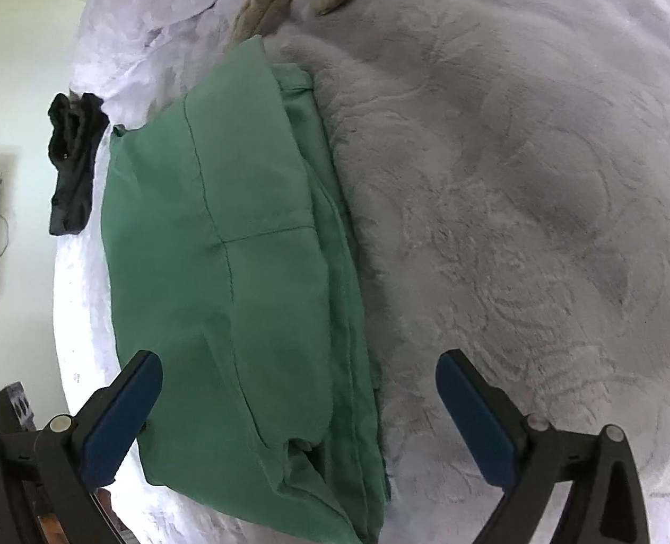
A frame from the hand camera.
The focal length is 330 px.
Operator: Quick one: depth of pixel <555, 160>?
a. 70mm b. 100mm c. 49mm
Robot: b. 100mm
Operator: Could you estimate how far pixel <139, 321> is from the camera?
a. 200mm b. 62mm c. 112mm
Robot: a. 200mm
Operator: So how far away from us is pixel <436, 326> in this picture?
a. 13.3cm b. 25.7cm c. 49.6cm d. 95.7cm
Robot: a. 13.3cm
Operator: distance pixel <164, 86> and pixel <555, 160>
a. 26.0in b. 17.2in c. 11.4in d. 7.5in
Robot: b. 17.2in
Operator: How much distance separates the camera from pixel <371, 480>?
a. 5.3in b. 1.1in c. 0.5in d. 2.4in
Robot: a. 5.3in
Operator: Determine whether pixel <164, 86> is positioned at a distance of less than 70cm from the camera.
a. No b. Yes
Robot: b. Yes
